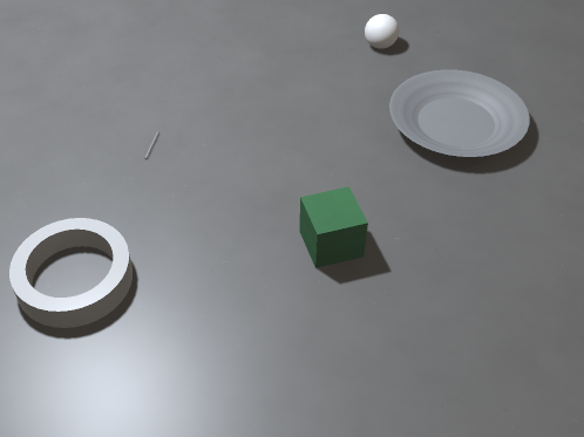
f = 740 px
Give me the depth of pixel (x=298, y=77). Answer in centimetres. 85.0
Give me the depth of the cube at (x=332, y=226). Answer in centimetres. 63.8
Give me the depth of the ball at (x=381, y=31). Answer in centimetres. 85.9
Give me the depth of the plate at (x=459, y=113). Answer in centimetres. 80.4
